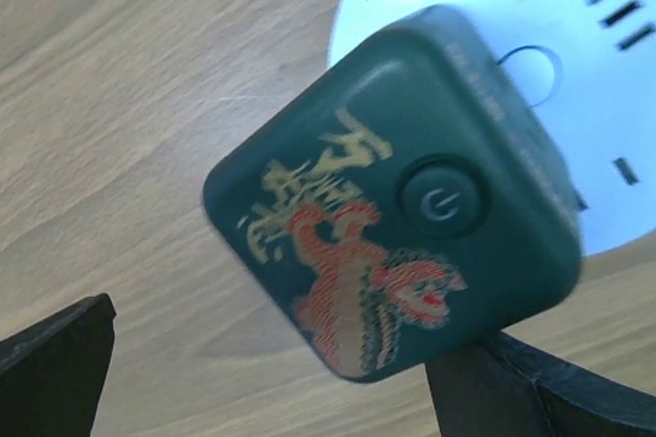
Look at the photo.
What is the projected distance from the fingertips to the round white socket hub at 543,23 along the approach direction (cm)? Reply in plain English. Only counting the approach direction, the round white socket hub at 543,23 is forward of the fingertip plane by 3.7cm.
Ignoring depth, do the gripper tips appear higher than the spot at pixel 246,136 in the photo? No.
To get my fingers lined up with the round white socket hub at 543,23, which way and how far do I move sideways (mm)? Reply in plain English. The left/right gap between the gripper fingers and the round white socket hub at 543,23 measures 64mm to the right.
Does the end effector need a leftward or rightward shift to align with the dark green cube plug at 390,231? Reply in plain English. Relative to my fingers, the dark green cube plug at 390,231 is on my right.
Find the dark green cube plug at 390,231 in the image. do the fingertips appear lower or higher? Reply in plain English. In the image, the fingertips appear lower than the dark green cube plug at 390,231.
